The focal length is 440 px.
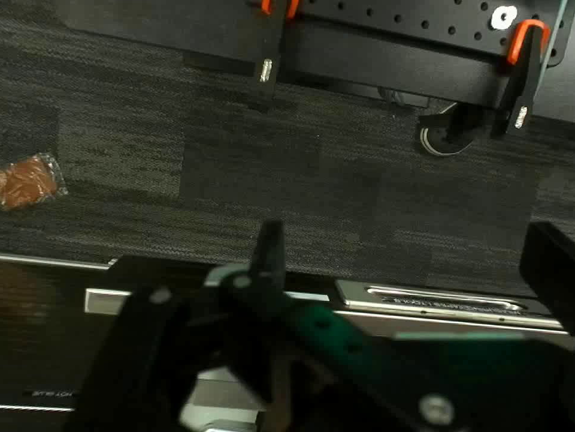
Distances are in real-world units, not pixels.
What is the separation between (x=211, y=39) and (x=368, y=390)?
18.33 inches

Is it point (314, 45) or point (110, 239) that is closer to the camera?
point (314, 45)

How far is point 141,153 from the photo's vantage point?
128.7 cm

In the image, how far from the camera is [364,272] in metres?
1.370

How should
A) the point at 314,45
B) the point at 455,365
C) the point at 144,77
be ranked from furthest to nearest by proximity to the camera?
the point at 144,77
the point at 314,45
the point at 455,365

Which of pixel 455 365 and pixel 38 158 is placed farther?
pixel 38 158

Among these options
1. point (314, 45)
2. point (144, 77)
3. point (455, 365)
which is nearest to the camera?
point (455, 365)

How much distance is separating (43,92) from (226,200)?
561 mm

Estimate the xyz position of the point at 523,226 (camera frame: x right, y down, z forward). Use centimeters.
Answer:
(76.8, 3.4, 137.1)

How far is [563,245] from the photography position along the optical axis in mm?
130

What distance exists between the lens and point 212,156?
1296 millimetres

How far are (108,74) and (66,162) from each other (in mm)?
273

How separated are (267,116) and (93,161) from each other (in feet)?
1.648

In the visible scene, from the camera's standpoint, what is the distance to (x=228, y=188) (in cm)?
131.3

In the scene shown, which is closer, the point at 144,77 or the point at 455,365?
the point at 455,365

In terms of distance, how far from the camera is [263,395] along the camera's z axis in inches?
4.15

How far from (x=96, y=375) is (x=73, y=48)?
1.350 metres

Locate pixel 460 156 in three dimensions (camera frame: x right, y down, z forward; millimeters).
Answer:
(538, -184, 1326)

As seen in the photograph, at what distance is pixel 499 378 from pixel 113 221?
1.344 m

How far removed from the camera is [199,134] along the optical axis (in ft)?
4.213

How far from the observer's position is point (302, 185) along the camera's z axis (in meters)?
1.320

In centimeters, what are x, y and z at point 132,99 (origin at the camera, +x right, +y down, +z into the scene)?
(-42.6, -32.2, 126.0)

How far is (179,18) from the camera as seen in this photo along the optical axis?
0.470 m
